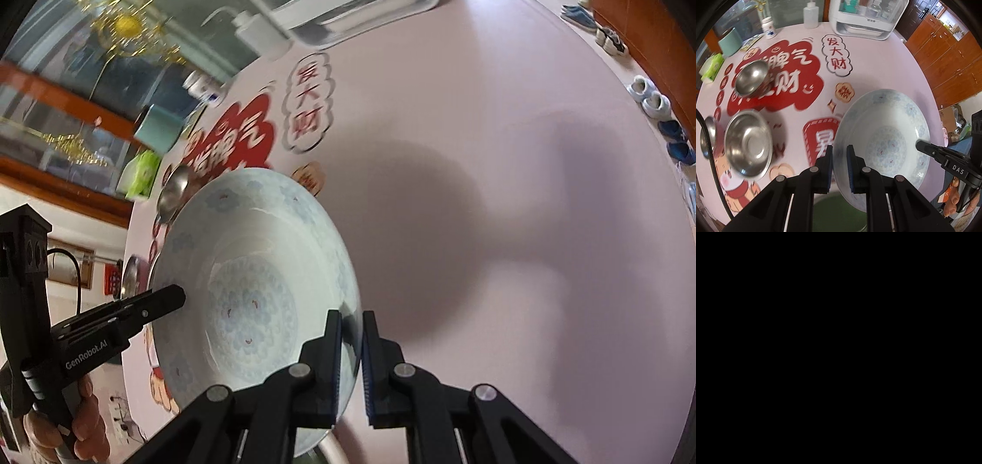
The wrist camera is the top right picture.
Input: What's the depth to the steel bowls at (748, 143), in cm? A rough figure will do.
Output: Maybe 20cm.
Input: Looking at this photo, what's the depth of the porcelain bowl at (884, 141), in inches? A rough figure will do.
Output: 6in or so.
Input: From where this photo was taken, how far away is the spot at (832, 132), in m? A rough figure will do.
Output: I'd say 0.24m.
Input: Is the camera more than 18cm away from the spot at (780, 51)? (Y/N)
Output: Y
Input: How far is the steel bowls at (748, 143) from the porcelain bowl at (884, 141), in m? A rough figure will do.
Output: Roughly 0.30m.
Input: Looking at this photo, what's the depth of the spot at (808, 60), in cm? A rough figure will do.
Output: Its depth is about 28cm.
